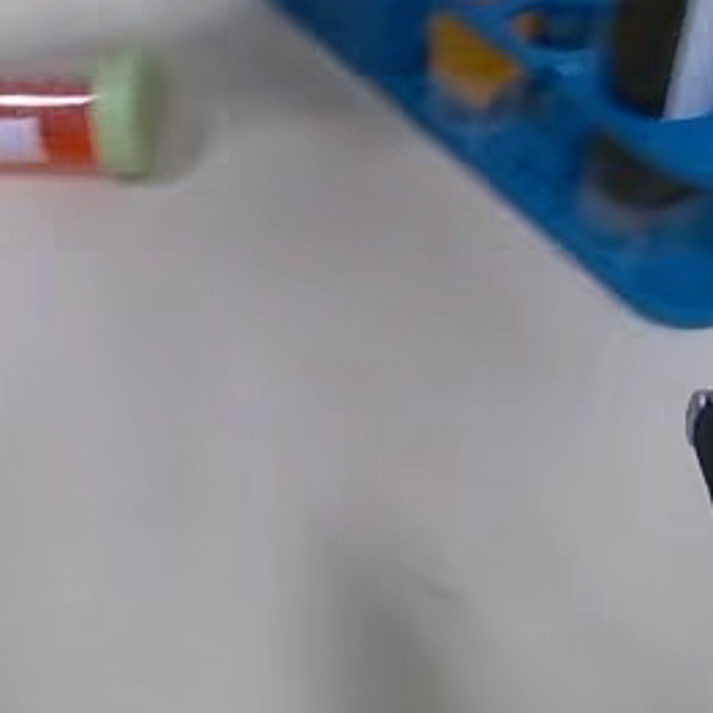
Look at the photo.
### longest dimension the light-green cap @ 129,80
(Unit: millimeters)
About 36 mm.

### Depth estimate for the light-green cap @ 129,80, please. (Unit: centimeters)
About 28.5 cm.

